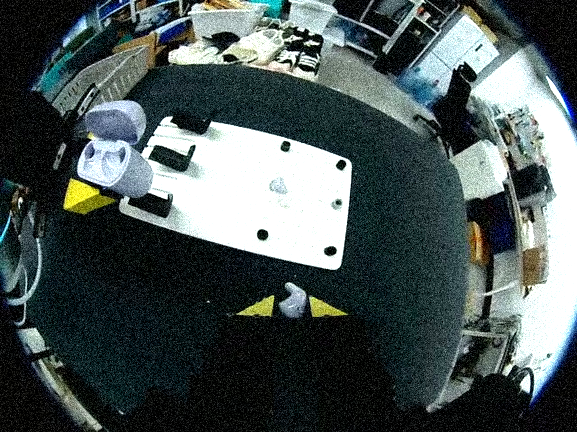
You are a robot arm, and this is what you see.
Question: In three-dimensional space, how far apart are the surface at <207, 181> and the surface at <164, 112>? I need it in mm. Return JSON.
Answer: {"answer_mm": 176}

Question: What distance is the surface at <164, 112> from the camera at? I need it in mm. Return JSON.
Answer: {"answer_mm": 220}

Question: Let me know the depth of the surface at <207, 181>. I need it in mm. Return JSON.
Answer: {"answer_mm": 208}

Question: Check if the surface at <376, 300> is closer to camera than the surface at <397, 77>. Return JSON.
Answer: {"answer": true}

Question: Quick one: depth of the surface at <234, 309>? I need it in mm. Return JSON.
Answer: {"answer_mm": 192}

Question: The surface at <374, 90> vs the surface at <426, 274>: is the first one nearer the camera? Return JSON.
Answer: {"answer": false}

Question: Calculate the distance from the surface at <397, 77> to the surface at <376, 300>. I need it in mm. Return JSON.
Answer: {"answer_mm": 3295}

